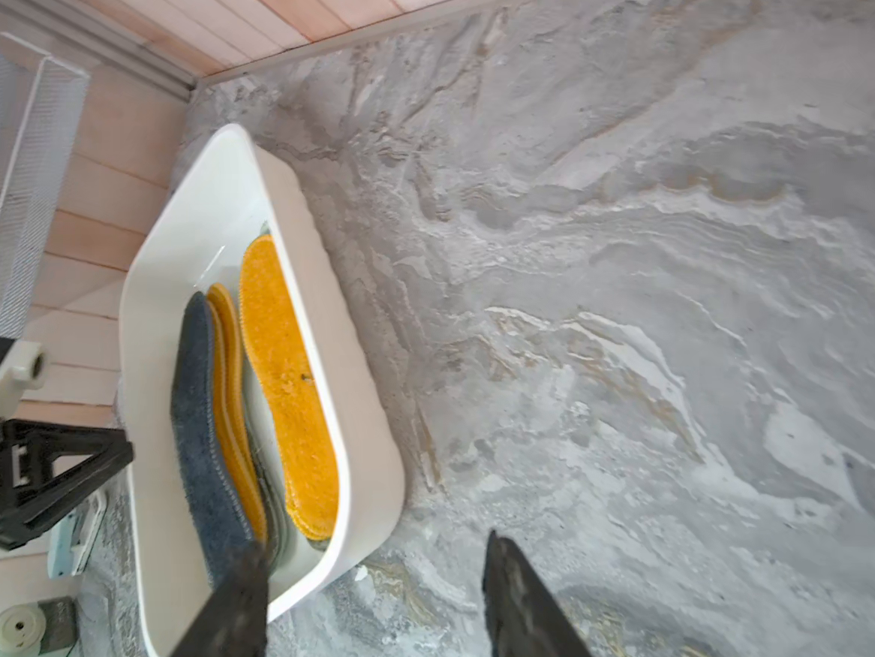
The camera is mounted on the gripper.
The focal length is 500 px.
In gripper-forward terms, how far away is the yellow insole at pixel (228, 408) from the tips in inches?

11.0 inches

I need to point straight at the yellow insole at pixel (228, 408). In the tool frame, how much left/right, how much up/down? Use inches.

left 5.3 inches; down 7.7 inches

